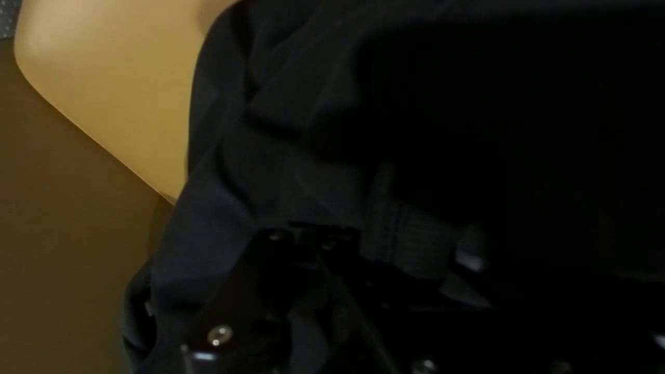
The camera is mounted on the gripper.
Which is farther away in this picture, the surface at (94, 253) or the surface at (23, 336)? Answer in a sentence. My answer is the surface at (94, 253).
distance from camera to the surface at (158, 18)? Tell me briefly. Roughly 27.9 cm from the viewpoint.
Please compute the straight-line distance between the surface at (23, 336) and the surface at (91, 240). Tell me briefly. Estimated: 8.5 cm.
